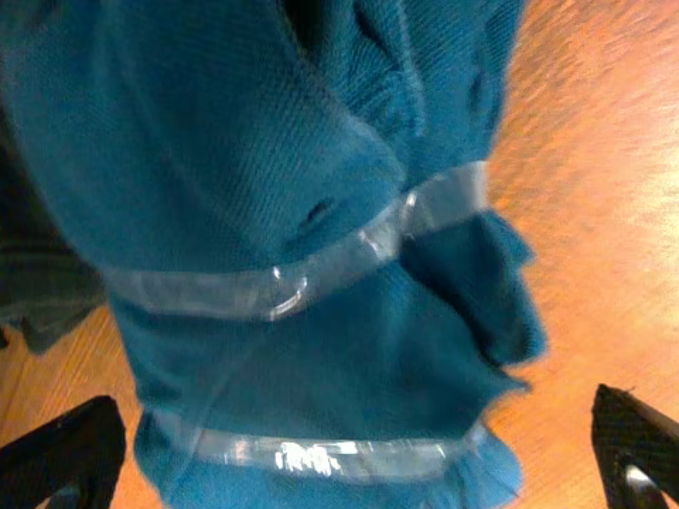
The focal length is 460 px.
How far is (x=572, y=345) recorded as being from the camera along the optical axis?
0.161 m

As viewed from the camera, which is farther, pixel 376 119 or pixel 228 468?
pixel 228 468

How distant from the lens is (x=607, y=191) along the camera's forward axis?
0.143 metres

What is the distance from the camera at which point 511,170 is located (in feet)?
0.490

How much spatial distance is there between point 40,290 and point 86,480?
11.6 cm

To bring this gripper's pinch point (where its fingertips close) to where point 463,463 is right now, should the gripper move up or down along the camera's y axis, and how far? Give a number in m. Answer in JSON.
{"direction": "down", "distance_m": 0.022}

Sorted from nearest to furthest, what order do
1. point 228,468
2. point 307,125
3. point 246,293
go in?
point 307,125 → point 246,293 → point 228,468

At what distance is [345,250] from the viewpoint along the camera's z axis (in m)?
0.106

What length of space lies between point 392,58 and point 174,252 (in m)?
0.066

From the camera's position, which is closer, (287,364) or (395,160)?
(395,160)

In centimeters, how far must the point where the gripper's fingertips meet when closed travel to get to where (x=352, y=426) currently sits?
2.8

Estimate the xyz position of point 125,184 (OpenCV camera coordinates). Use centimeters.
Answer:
(-4.9, -1.6, 10.5)

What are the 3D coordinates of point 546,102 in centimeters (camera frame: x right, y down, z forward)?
(6.4, -4.7, 14.0)

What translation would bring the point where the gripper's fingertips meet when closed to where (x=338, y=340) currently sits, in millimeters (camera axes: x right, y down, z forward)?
(0, -13, 19)

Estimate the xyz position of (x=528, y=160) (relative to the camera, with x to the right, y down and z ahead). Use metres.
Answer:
(0.061, -0.030, 0.147)

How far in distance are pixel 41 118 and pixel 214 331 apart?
66 millimetres

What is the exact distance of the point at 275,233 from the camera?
0.328ft

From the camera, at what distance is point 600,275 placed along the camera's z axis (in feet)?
0.496

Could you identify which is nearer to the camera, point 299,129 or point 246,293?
point 299,129

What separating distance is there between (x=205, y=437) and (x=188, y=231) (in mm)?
69

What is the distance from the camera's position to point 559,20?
13.3 centimetres

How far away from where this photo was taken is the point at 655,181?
0.138 meters

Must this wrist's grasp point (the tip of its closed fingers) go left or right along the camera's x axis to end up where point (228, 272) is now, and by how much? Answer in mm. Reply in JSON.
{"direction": "left", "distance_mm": 26}

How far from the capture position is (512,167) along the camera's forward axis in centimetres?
14.9

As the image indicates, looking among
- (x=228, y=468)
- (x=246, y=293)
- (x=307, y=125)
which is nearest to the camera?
(x=307, y=125)

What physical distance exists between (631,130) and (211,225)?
12.4cm
